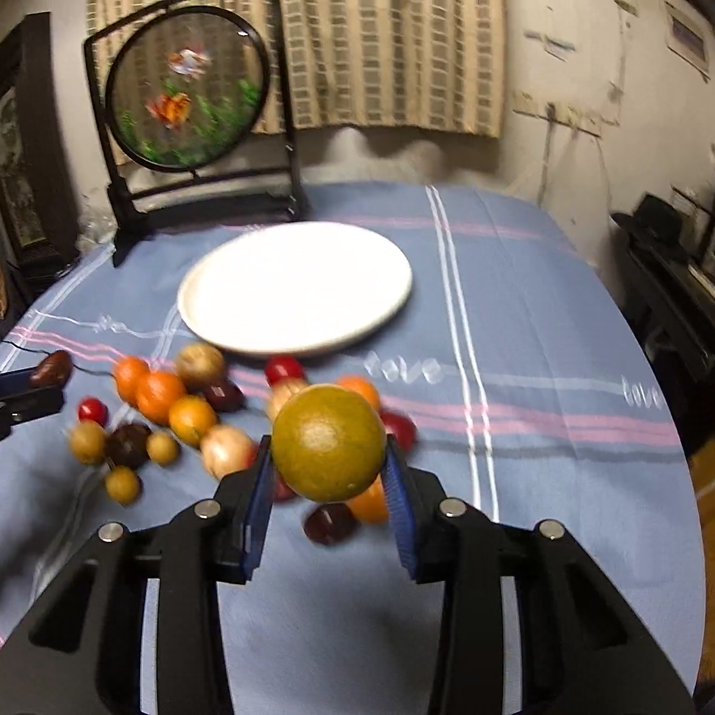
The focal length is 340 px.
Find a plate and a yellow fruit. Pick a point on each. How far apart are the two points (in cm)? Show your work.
Plate: pixel (309, 286), depth ≈ 38.4 cm
Yellow fruit: pixel (328, 435), depth ≈ 10.5 cm
Difference across the image ≈ 11.0 cm
Depth difference = 38.4 - 10.5 = 27.9 cm
Distance = √(difference across the image² + depth difference²) = √(11.0² + 27.9²) = 30.0 cm
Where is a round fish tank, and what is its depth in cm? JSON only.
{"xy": [187, 98], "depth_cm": 37.2}
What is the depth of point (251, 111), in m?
0.393
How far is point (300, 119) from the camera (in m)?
0.821
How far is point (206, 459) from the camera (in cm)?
21.7
